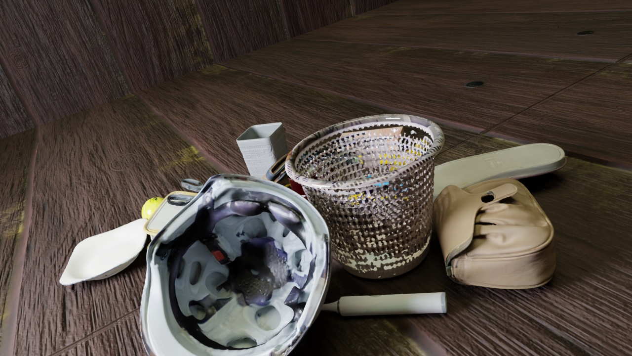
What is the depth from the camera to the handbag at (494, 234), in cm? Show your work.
Edge pixels: (436, 232), (554, 232)
Physical size across the line of sight: about 16.7 cm
Apparent size = 554 - 436 = 118 px
Focal length: about 450 px
Depth = focal length * physical size / apparent size = 450 * 16.7 / 118 = 63.7 cm
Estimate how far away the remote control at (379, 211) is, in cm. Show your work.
Edge pixels: (352, 210), (418, 213)
Physical size across the line of sight: about 11.8 cm
Apparent size = sqrt((418 - 352)^2 + (213 - 210)^2) = 66 px
Depth = focal length * physical size / apparent size = 450 * 11.8 / 66 = 80.5 cm
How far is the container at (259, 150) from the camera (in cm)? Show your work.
Edge pixels: (247, 128), (266, 173)
Physical size across the line of sight: about 11.5 cm
Apparent size = sqrt((266 - 247)^2 + (173 - 128)^2) = 49 px
Depth = focal length * physical size / apparent size = 450 * 11.5 / 49 = 105.6 cm
